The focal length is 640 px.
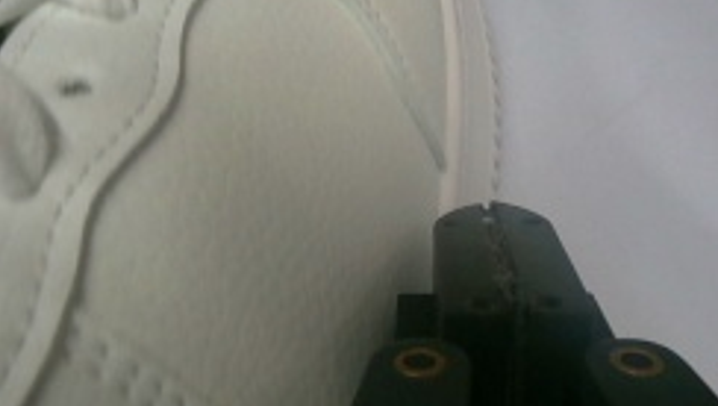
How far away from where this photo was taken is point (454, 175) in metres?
0.118

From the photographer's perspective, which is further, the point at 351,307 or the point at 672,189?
the point at 672,189

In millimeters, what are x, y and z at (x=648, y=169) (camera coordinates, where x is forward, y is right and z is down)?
(133, 63, -7)

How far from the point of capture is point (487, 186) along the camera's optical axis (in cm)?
14.0

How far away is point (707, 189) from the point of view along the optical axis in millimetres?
127

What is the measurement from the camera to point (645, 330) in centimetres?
12.3

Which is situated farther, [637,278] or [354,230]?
[637,278]

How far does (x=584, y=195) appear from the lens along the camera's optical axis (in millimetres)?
137

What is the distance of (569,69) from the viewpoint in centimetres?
14.8

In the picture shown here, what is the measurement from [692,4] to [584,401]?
0.114m

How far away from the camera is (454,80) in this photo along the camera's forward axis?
125 millimetres

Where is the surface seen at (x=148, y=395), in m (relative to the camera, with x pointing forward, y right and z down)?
(0.073, -0.023, 0.021)

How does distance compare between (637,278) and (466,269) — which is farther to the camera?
(637,278)

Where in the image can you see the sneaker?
(178, 207)

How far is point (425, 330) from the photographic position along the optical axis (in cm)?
8.5

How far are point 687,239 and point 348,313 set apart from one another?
0.256ft

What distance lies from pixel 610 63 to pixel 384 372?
108 mm
